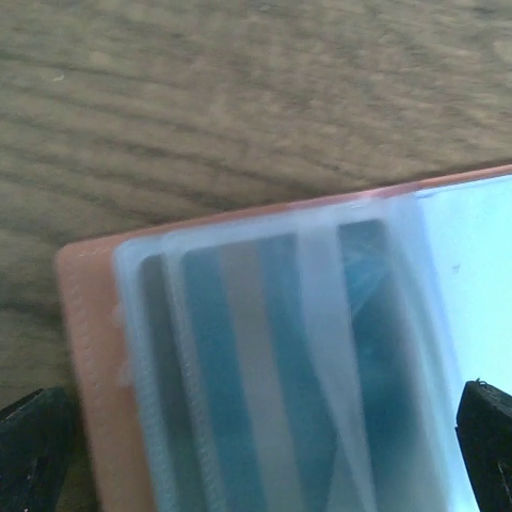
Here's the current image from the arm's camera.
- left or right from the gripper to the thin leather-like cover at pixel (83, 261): Left.
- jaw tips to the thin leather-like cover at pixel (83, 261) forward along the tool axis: 2.1 cm.
